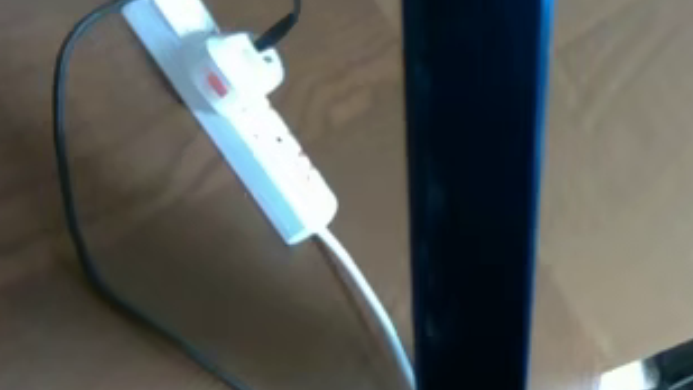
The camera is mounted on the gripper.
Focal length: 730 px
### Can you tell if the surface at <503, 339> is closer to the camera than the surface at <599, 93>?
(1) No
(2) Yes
2

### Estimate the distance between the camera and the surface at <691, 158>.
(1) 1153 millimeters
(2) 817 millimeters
2

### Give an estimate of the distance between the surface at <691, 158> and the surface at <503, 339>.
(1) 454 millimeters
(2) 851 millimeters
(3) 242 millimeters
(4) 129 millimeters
2

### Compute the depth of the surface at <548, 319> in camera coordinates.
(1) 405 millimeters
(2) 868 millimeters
2

